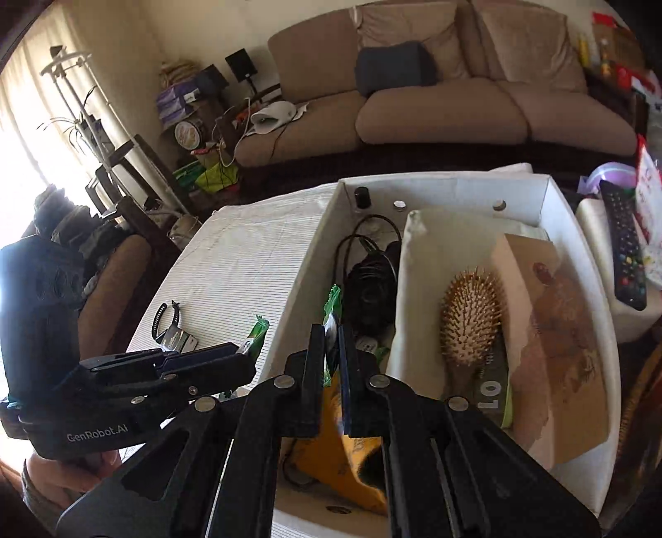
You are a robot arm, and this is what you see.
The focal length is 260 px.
Can you tell how far the point at (209, 231) is from the camera, in centimeters?
62.8 centimeters.

The hairbrush — depth, in centimeters? If it isn't there, say "null".
21.2 centimeters.

